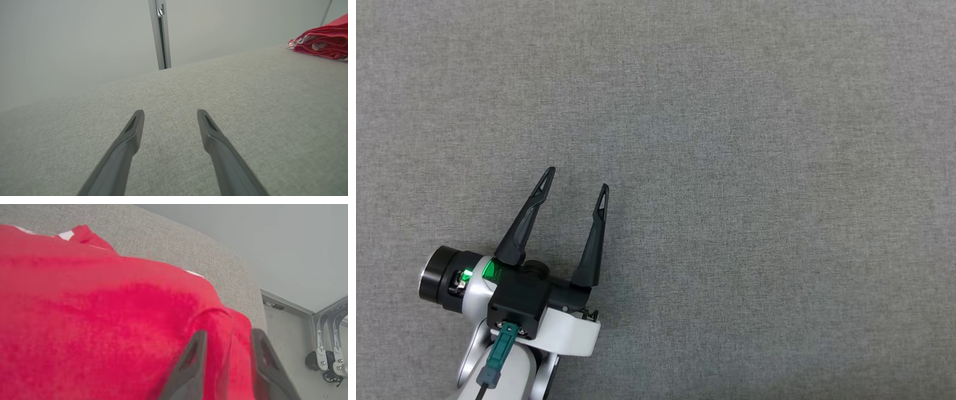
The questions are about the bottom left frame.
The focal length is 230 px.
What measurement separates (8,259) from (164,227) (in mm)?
181

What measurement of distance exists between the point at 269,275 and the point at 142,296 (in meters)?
0.64

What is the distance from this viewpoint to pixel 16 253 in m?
0.15

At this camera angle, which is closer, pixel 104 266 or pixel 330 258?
pixel 104 266

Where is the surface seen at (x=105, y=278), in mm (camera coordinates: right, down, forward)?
(-40, -14, 152)

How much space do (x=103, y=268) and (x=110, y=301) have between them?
0.02 m

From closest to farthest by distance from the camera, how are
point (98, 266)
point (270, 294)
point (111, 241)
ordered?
1. point (98, 266)
2. point (111, 241)
3. point (270, 294)

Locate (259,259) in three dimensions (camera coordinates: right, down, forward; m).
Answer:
(0.250, -0.126, 0.652)

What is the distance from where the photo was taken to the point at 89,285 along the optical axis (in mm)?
147

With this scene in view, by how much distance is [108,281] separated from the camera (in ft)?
0.49

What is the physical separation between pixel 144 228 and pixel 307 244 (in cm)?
48.6

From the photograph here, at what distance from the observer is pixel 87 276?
0.492ft

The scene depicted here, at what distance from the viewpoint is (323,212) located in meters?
0.49

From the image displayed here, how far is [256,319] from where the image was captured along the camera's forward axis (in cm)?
26.4

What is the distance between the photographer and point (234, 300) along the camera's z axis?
26.7 centimetres

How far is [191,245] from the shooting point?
29.6cm

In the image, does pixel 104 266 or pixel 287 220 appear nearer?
pixel 104 266

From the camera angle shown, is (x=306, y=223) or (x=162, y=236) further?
(x=306, y=223)

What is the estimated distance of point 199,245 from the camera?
0.30 m

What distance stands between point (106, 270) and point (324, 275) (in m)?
0.69

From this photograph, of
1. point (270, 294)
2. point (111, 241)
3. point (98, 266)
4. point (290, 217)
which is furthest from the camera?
point (270, 294)

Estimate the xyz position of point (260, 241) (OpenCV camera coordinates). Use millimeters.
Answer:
(230, -164, 600)

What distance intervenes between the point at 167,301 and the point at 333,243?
60.2 centimetres
